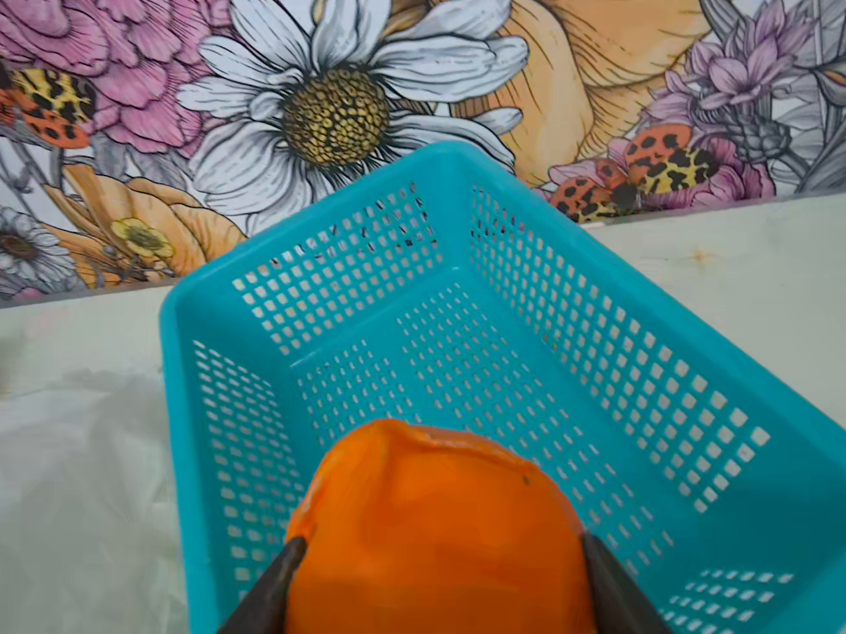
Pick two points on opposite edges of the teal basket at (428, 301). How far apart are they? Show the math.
Actual span ≈ 33.7 cm
Edge pixels: (166, 388), (836, 424)
Span in pixels = √((836 - 166)² + (424 - 388)²) = 671 px
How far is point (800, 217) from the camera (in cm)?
37.3
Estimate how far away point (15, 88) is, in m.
0.381
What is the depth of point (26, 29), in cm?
34.5
